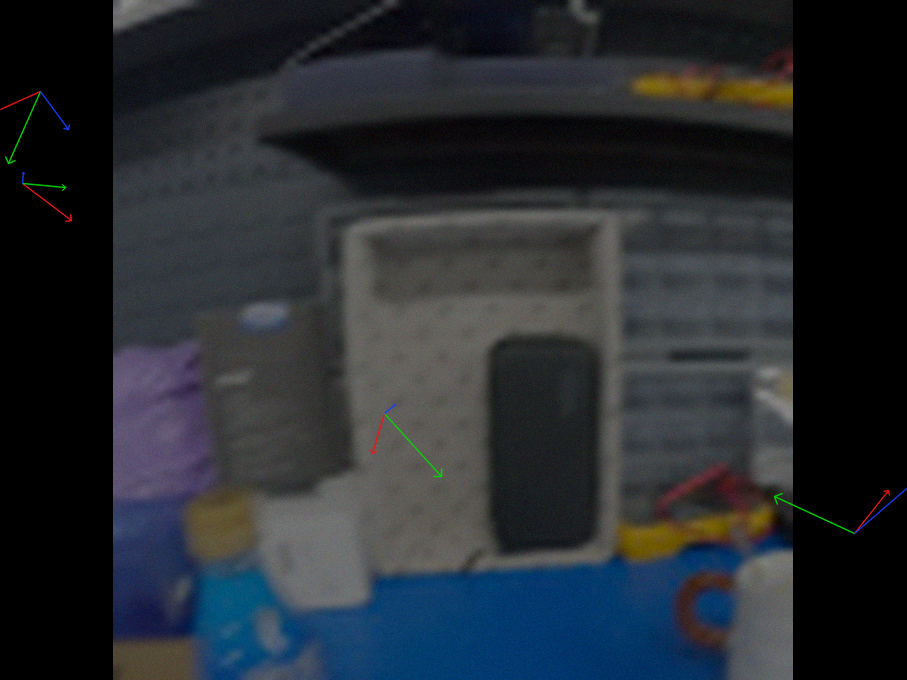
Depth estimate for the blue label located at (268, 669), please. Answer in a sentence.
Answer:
I'd estimate 21.8 cm.
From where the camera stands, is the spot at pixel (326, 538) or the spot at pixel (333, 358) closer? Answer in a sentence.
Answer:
The spot at pixel (326, 538) is closest.
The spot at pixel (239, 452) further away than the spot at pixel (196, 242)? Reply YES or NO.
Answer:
NO
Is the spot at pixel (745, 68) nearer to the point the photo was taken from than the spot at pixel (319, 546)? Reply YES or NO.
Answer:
NO
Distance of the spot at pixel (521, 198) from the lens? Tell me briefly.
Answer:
Depth: 67.1 cm.
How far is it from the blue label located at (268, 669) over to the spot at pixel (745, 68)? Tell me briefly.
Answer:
approx 91.7 cm
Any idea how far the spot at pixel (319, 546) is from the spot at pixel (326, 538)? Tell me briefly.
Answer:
Approximately 1.0 cm.
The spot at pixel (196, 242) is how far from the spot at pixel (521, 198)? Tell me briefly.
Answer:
Around 47.6 cm, point to point.
